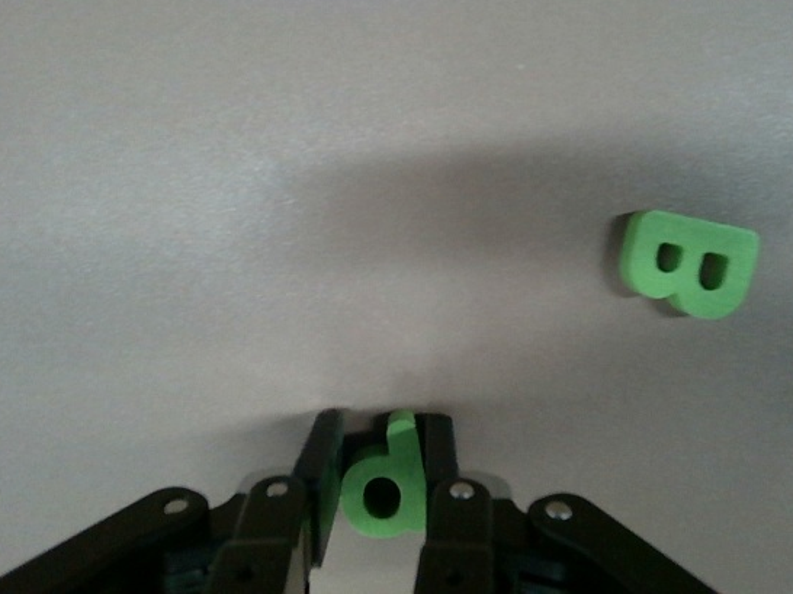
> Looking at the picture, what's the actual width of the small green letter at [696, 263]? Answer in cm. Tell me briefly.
The small green letter at [696, 263] has a width of 2.3 cm.
